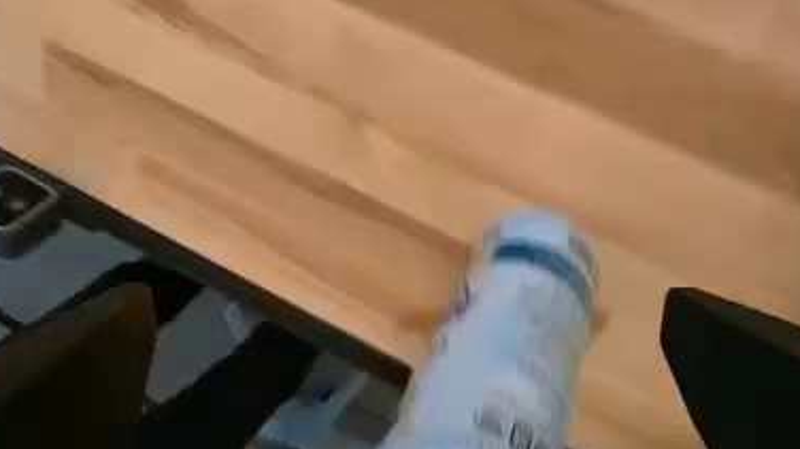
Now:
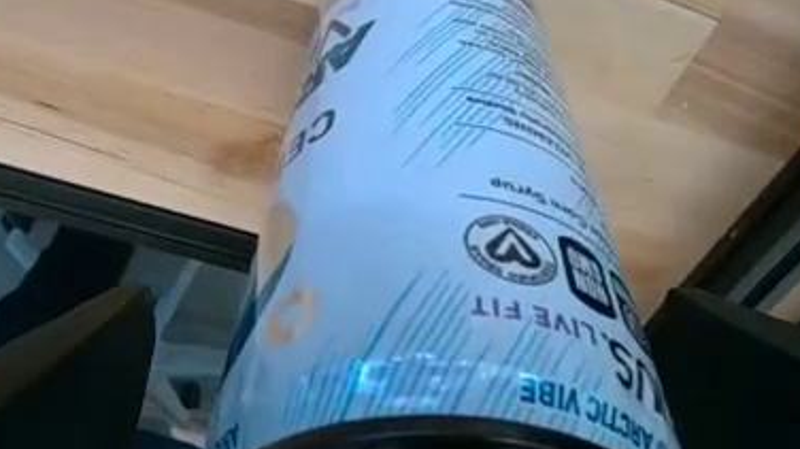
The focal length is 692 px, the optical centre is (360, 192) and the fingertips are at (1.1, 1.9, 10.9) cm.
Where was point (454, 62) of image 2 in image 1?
[512, 322]
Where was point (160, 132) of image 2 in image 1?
[373, 299]
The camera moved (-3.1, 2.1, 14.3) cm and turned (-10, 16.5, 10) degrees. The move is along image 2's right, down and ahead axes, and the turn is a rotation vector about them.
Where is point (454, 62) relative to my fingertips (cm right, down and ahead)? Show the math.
Match in image 1: (512, 322)
Lens distortion: small
With the camera's turn undone = (512, 322) rotated by (10, -16.5, -10) degrees = (319, 188)
Parallax in x = 319 - 454 = -135 px
Pixels from centre = 319 - 360 = -41 px
Depth = (focal length · move right - pixels from centre · move ahead) / parallax = (692 · (-3.1) - (-41) · 14.3) / (-135) = (-2145.2 - (-586.3)) / (-135) = -1558.9 / (-135) = 11.5 cm
Right of the camera = (x - centre x) · depth / focal length = (454 - 360) · 11.5 / 692 = 1.6 cm
Down from the camera = (y - centre y) · depth / focal length = (62 - 192) · 11.5 / 692 = -2.2 cm
From the fingertips = (right, down, depth) - fingertips = (1.6, -2.2, 11.5) - (1.1, 1.9, 10.9) = (0.5, -4.1, 0.6) cm
Would closing now pinch that exact spot? no
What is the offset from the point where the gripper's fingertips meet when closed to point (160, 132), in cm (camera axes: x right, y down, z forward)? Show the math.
Match in image 1: (373, 299)
Lens distortion: small
With the camera's turn undone = (373, 299) rotated by (10, -16.5, -10) degrees = (179, 193)
Parallax in y = 193 - 132 = 61 px
Pixels from centre = 193 - 192 = 1 px
Depth = (focal length · move down - pixels from centre · move ahead) / parallax = (692 · 2.1 - 1 · 14.3) / 61 = (1453.2 - 14.3) / 61 = 1438.9 / 61 = 23.6 cm
Right of the camera = (x - centre x) · depth / focal length = (160 - 360) · 23.6 / 692 = -6.8 cm
Down from the camera = (y - centre y) · depth / focal length = (132 - 192) · 23.6 / 692 = -2.0 cm
From the fingertips = (right, down, depth) - fingertips = (-6.8, -2.0, 23.6) - (1.1, 1.9, 10.9) = (-7.9, -3.9, 12.7) cm
Would closing now pinch that exact spot? no
